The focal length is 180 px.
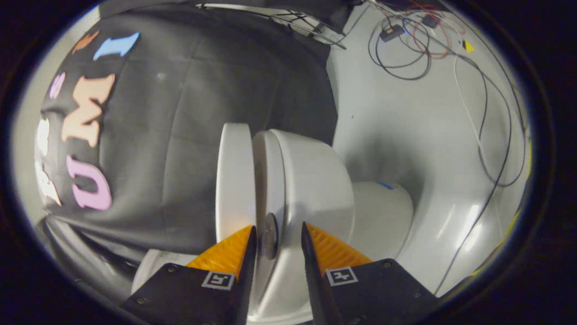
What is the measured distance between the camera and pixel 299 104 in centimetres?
71.1

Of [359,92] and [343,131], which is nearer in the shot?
[359,92]

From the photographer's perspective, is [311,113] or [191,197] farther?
[311,113]

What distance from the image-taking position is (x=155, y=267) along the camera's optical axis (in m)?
0.303

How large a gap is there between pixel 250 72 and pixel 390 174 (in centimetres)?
67.1

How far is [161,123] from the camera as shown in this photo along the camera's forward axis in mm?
544

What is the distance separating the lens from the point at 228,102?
0.607m

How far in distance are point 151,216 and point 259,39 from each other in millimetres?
1051

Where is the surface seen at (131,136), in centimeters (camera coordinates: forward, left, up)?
(50.6, 64.4, 12.0)

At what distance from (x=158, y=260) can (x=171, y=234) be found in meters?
0.336

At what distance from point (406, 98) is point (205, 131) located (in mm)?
729

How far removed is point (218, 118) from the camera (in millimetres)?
610

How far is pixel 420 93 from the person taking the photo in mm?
395

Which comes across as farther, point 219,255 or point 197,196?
point 197,196

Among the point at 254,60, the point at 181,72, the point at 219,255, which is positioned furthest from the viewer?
the point at 254,60

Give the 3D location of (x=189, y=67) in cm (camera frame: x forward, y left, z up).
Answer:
(52.0, 38.7, 43.4)

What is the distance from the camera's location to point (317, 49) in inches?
31.32

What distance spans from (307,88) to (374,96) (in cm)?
29.7

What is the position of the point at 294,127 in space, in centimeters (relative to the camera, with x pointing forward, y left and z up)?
(71.8, -2.5, 16.7)

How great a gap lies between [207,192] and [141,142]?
1.229 feet

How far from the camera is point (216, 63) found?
0.553 metres

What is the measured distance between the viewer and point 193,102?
566 millimetres

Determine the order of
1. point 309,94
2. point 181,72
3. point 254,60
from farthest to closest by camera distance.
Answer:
point 309,94, point 254,60, point 181,72
